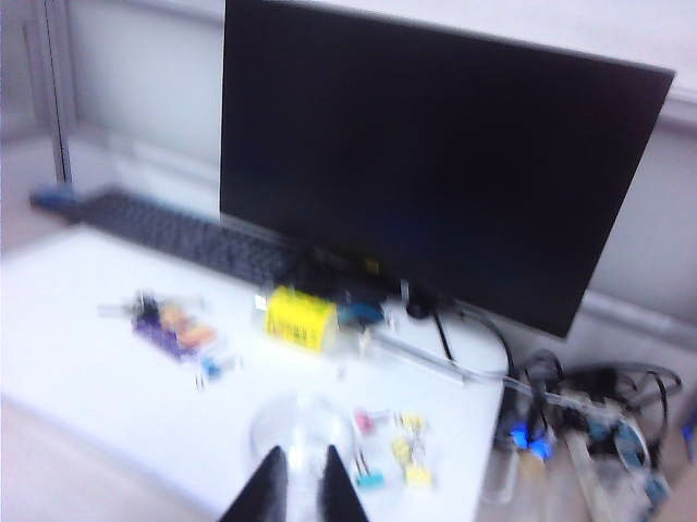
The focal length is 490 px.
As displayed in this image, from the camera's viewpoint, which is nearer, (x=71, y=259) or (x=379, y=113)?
(x=379, y=113)

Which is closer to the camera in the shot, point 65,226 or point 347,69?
point 347,69

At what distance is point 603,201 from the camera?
0.548m

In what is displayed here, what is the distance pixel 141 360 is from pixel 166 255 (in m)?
0.256

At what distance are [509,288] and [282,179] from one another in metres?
0.350

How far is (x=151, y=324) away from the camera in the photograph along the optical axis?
655 millimetres

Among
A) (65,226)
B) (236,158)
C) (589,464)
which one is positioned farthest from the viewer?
(65,226)

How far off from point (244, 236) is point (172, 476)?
46.6 centimetres

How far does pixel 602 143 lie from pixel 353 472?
433mm

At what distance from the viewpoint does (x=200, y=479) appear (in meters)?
0.475

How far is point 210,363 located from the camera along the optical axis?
610 millimetres

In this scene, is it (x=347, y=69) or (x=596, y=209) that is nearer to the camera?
(x=596, y=209)

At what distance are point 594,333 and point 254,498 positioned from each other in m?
0.743

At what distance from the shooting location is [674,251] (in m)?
0.653

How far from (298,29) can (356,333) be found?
0.407m

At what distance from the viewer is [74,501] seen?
495 millimetres

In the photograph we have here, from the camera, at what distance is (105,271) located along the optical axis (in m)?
0.751

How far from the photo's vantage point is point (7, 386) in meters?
0.535

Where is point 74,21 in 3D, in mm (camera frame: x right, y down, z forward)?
(-509, -433, 901)

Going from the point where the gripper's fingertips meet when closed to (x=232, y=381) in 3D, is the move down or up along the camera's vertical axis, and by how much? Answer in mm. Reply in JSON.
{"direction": "down", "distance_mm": 109}

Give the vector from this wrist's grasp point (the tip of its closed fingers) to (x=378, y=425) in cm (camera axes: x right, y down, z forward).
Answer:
(3.6, 15.4, 47.3)

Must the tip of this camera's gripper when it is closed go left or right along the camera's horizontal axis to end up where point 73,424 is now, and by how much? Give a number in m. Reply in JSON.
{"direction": "left", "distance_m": 0.278}

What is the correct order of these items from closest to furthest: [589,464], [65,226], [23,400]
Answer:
[23,400], [589,464], [65,226]

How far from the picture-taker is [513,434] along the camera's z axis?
62.1 cm

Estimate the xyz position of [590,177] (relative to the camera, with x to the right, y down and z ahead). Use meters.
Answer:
(0.258, -0.090, 0.545)

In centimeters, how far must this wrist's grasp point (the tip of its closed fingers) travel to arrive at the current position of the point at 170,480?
44.5

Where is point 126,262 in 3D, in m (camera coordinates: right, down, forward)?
(-0.358, 0.005, 0.782)
